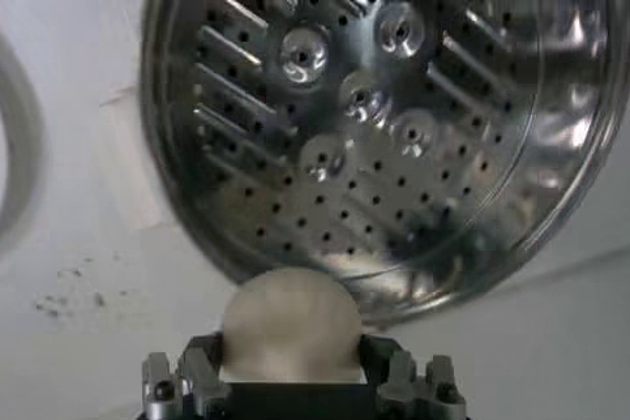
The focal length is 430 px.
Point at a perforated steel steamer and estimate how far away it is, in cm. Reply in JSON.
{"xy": [397, 144], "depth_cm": 33.0}
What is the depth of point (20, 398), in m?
0.537
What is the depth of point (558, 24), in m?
0.295
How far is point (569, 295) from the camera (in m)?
0.580
